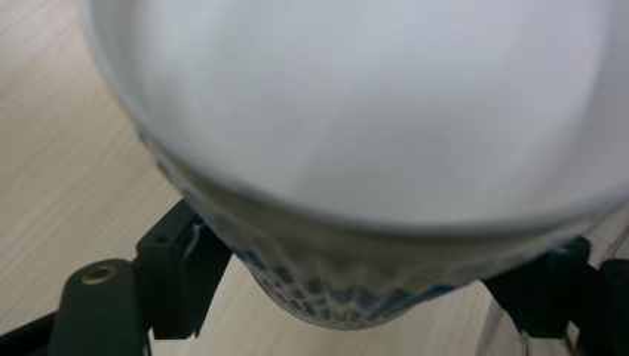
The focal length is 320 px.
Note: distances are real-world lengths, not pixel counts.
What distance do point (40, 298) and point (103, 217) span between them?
7.3 cm

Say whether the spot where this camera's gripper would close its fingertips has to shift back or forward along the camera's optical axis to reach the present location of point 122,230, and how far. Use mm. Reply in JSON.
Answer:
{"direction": "forward", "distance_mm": 159}

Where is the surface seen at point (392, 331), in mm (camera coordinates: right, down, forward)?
(63, 124, 259)

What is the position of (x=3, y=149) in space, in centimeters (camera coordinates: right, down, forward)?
(-28.3, -2.7, 29.1)

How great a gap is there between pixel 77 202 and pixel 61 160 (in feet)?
0.151

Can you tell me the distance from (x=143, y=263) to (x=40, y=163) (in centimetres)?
30.8

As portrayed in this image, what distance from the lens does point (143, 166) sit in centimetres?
29.5

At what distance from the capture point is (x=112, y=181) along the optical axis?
0.287m

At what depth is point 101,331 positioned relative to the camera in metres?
0.050

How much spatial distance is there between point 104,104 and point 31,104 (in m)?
0.067

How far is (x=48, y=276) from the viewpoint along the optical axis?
10.01 inches

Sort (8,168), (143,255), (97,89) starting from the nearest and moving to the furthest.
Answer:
(143,255) → (8,168) → (97,89)

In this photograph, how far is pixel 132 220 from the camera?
0.906 feet

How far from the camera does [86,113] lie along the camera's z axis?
0.311m

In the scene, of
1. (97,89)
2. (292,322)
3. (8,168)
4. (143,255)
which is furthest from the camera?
(97,89)

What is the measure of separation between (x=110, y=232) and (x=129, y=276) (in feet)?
0.823

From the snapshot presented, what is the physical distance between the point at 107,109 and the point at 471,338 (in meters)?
0.391

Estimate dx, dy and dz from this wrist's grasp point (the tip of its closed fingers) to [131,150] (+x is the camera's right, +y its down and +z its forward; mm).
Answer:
(-181, -33, 187)

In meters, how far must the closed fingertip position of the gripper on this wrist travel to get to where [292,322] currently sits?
0.180

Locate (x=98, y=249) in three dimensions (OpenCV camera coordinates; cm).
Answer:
(-17.9, 5.9, 26.5)

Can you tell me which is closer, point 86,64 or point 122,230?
point 122,230

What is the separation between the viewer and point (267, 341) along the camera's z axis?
0.250 m

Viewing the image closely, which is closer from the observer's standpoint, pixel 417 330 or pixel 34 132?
pixel 417 330

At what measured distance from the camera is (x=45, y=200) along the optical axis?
27.6cm

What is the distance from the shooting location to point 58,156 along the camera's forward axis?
292 millimetres

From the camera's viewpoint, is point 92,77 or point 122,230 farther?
point 92,77

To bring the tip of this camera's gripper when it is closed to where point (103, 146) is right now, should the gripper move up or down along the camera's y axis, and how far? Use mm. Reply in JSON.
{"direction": "up", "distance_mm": 38}
